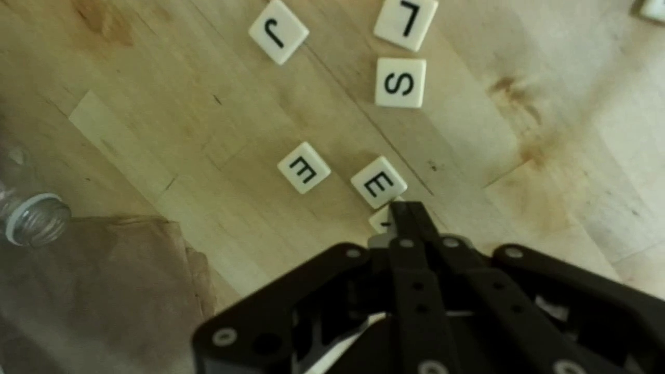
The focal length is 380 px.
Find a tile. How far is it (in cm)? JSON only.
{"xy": [303, 168], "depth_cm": 17.3}
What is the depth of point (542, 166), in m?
0.156
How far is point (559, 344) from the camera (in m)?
0.075
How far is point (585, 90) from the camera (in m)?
0.142
